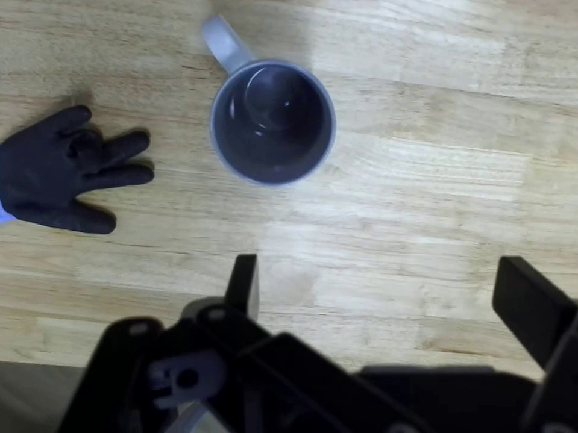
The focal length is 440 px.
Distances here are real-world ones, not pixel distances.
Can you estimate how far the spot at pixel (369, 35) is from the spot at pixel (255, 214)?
0.200 m
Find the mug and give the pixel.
(272, 123)
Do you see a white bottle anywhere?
no
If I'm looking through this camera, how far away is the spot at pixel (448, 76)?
0.401 m
